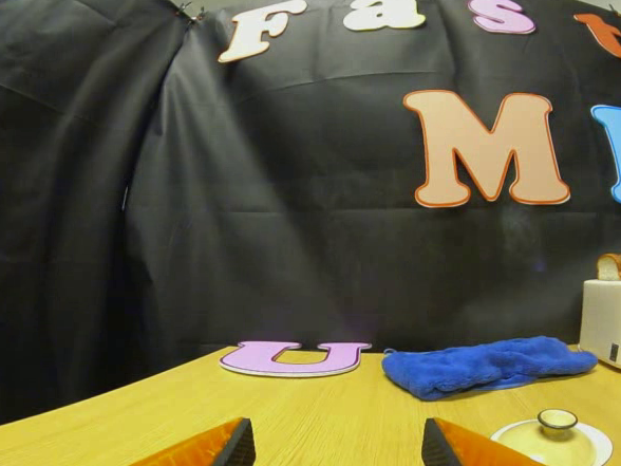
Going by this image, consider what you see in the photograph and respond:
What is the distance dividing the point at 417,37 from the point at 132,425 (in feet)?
3.684

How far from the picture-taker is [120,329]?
2.576 ft

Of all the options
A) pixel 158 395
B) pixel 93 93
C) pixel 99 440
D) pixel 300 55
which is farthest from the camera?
pixel 300 55

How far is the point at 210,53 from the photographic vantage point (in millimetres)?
985

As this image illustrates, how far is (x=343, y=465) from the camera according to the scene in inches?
9.39

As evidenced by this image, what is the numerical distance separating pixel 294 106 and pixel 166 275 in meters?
0.611

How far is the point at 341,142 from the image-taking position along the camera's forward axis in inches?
32.00

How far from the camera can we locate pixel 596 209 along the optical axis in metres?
0.597

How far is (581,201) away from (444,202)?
1.163 feet

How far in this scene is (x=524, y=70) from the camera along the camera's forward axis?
671 mm

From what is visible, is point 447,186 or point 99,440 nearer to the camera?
point 99,440

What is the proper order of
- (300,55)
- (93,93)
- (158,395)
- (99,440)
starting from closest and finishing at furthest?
(99,440) < (158,395) < (93,93) < (300,55)

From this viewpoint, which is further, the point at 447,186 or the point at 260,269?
the point at 260,269

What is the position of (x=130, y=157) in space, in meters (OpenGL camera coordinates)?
(-0.514, 0.258, -0.851)

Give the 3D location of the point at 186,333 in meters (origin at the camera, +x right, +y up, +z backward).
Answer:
(-0.335, -0.289, -0.816)

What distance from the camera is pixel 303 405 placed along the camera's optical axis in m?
0.407

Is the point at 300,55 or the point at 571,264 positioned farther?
the point at 300,55

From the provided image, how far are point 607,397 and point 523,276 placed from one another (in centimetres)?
41.3

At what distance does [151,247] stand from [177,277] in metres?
0.116

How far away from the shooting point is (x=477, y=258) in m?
0.691

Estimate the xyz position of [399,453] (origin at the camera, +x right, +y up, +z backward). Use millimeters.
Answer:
(83, -241, -253)

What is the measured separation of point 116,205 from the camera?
2.649 feet

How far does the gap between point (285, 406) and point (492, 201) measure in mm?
635
